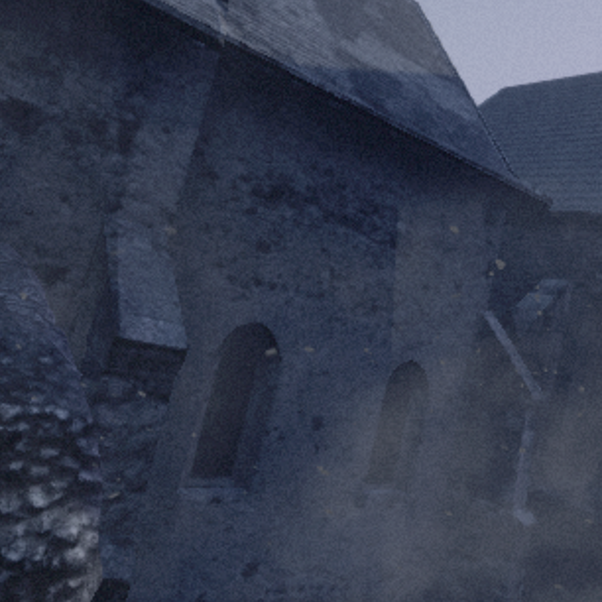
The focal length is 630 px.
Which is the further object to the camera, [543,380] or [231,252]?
[543,380]

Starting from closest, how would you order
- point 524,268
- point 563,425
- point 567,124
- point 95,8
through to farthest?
point 95,8 < point 563,425 < point 524,268 < point 567,124

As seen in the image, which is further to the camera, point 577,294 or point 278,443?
point 577,294

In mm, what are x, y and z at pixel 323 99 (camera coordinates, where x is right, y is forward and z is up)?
(315, 8215, 2745)

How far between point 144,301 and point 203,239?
1.79 m

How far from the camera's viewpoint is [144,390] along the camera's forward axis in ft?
18.9

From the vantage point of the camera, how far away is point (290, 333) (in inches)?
331

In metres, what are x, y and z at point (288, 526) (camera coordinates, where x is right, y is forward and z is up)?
(-0.13, 8.82, -2.91)

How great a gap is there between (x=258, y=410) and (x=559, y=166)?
9.02 m

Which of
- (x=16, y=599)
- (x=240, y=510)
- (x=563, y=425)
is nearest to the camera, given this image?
(x=16, y=599)

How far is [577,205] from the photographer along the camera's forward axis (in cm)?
1189

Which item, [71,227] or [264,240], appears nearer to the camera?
[71,227]

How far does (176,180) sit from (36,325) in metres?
3.38

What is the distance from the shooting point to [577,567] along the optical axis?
1057 cm

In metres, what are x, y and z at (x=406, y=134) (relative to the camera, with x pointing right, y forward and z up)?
(1.51, 8.65, 2.39)

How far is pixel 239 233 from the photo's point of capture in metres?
7.80

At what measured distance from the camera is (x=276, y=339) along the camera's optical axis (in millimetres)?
8315

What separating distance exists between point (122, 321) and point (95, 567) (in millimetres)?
2922

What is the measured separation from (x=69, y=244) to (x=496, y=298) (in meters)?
9.44

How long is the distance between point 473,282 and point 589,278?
2.99 metres

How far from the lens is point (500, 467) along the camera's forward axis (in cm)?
999

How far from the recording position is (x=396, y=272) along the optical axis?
9341 millimetres

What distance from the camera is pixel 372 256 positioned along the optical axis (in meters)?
9.04
